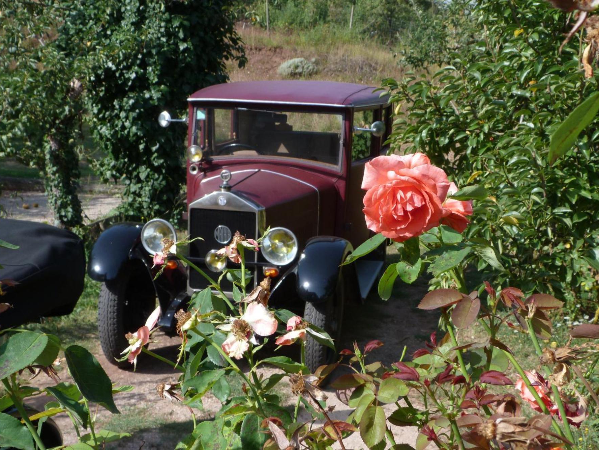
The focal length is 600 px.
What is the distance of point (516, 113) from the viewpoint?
10.7 feet

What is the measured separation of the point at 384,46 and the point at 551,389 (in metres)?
20.9

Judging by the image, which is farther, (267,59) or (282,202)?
(267,59)

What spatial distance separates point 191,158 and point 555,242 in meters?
2.68

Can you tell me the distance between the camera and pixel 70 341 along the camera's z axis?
453 centimetres

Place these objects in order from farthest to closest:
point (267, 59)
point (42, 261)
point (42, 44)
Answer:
point (267, 59), point (42, 44), point (42, 261)

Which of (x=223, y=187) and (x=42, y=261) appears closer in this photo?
(x=42, y=261)

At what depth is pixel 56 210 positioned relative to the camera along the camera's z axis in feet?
22.9

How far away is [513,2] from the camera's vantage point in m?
3.62

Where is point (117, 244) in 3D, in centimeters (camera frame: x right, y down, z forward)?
(-125, 13, 414)

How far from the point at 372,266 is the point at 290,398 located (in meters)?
1.68

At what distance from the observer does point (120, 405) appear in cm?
375

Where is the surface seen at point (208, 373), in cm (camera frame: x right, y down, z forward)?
(-16, 25, 103)

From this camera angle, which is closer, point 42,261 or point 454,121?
point 42,261

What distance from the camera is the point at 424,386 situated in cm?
100

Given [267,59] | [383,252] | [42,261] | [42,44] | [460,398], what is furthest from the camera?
[267,59]

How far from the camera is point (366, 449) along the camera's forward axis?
2573 millimetres

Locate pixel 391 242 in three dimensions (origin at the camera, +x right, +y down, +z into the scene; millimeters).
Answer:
(176, 34, 1151)

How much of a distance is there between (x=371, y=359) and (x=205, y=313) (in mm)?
3464

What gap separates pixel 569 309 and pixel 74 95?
18.6ft

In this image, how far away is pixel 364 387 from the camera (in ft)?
3.38

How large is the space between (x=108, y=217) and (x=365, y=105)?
4202 mm

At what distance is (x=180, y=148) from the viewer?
7555 mm
